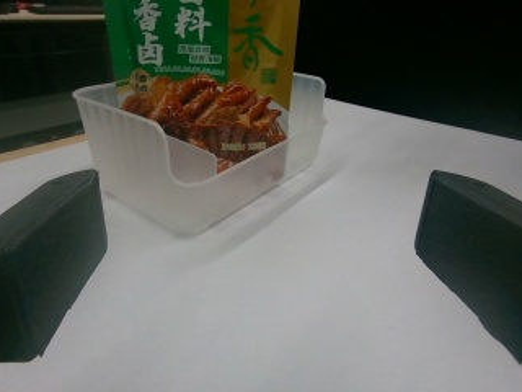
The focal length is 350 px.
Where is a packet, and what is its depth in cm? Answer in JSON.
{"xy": [203, 53], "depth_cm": 29.5}
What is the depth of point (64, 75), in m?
1.811
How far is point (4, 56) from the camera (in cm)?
156.6
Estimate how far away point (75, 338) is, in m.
0.192
